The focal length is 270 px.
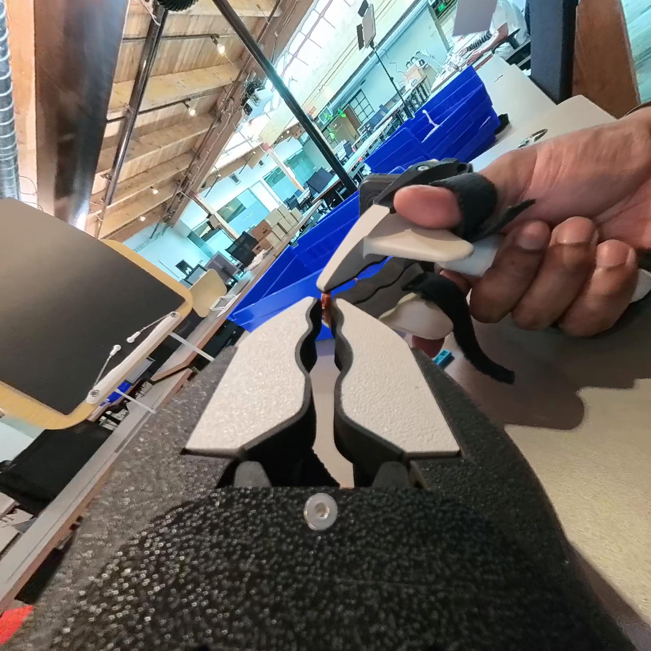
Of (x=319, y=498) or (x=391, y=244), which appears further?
(x=391, y=244)

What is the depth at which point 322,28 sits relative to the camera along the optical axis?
5.00 m

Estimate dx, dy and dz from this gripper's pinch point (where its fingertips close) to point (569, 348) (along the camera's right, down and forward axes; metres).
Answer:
(0.147, 0.025, 0.021)

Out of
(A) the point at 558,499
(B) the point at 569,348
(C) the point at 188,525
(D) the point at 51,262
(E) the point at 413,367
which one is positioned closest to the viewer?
(C) the point at 188,525

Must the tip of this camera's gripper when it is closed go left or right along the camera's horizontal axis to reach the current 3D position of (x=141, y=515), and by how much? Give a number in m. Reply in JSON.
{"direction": "left", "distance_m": 0.034}

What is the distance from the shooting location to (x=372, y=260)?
14.5 cm

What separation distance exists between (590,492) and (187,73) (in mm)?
6433

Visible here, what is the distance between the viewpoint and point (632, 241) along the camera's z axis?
0.13 meters

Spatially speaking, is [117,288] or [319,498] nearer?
[319,498]

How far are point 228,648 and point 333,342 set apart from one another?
33.6 centimetres

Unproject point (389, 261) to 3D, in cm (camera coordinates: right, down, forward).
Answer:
(4.2, -4.2, 18.2)

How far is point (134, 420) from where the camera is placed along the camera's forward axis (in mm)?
1637

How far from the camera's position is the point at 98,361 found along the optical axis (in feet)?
1.62

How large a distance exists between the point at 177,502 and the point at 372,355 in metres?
0.06

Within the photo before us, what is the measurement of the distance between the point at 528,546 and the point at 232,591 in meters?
0.05

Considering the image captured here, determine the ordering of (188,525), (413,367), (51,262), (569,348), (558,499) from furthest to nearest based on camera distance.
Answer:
(51,262), (569,348), (558,499), (413,367), (188,525)

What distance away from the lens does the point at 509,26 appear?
2.53 m

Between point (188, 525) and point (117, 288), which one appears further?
point (117, 288)

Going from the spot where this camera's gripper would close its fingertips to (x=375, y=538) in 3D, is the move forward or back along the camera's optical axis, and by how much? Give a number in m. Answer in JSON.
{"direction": "back", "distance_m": 0.097}

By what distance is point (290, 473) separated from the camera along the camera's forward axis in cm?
19.6

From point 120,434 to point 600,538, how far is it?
7.086 ft

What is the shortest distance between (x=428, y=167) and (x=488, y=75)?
1869 mm

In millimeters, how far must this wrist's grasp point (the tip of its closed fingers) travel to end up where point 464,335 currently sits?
85

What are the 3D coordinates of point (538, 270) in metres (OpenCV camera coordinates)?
(0.107, -0.028, 0.137)

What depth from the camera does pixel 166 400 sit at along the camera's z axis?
153.2cm

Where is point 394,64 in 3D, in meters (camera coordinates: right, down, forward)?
(1.228, -4.665, 4.884)

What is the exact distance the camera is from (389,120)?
4.52m
